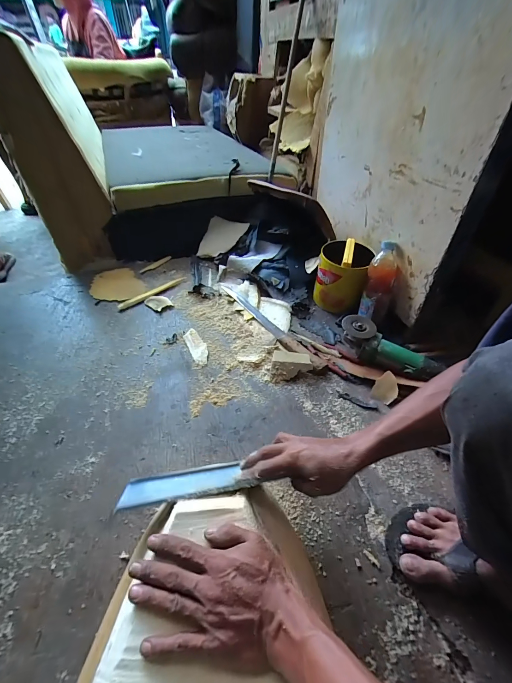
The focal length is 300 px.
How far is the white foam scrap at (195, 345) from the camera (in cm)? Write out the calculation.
Edges: (189, 329), (206, 364)
Physical span: about 10.2 cm
Span in the image = sqrt((206 - 189)^2 + (364 - 329)^2) = 39 px
Depth = focal length * physical span / span in the image = 300 * 10.2 / 39 = 78.5 cm
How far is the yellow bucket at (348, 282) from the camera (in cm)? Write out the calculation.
Edges: (357, 242), (335, 314)
Physical span: about 22.3 cm
Span in the image = sqrt((357 - 335)^2 + (314 - 242)^2) = 75 px
Depth = focal length * physical span / span in the image = 300 * 22.3 / 75 = 89.2 cm
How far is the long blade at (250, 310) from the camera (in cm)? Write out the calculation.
Edges: (222, 283), (284, 339)
Physical span: about 25.1 cm
Span in the image = sqrt((284 - 222)^2 + (339 - 283)^2) = 84 px
Depth = focal length * physical span / span in the image = 300 * 25.1 / 84 = 89.6 cm
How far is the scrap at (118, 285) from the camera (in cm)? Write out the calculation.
Edges: (89, 293), (143, 281)
Physical span: about 17.8 cm
Span in the image = sqrt((143 - 89)^2 + (293 - 281)^2) = 55 px
Depth = focal length * physical span / span in the image = 300 * 17.8 / 55 = 97.1 cm
